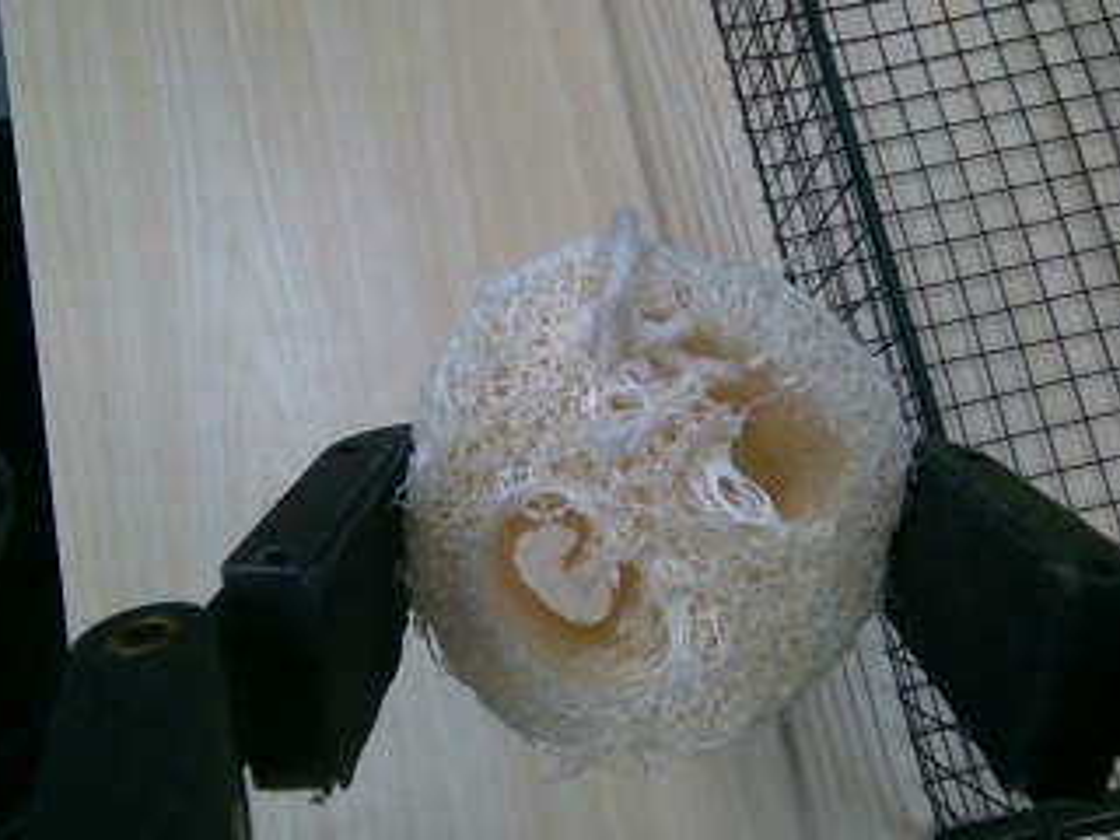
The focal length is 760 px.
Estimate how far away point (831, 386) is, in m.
0.074
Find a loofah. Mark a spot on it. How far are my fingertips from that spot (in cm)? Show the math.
Where the fingertips would meet: at (632, 464), depth ~ 11.2 cm
Loofah: at (663, 442), depth ~ 7.3 cm
Forward = object depth - fingertip depth = 7.3 - 11.2 = -3.9 cm
Right of the fingertips ~ 0.0 cm
Down from the fingertips ~ -0.4 cm
Distance = sqrt(forward**2 + right**2 + down**2) = sqrt((-3.9)**2 + 0.0**2 + (-0.4)**2) = 3.9 cm
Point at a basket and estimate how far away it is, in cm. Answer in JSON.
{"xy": [1034, 162], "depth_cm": 25.1}
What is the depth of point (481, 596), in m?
0.076
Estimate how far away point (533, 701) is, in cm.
7.6
